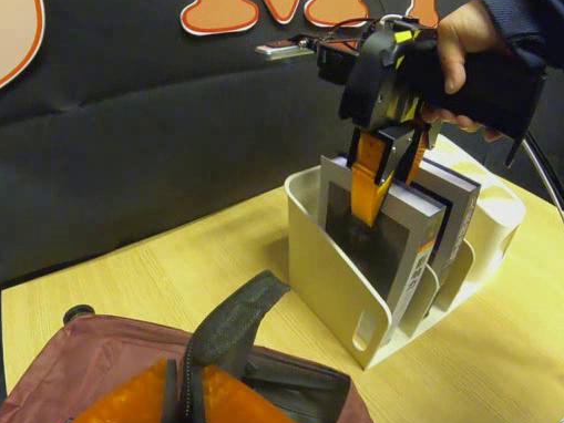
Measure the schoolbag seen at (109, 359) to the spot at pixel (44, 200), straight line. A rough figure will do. approx. 297 mm
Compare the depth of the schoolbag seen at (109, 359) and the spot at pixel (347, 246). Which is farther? the spot at pixel (347, 246)
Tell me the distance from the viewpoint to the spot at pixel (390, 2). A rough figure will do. approx. 588 mm
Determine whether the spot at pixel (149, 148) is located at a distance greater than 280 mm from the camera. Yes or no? yes
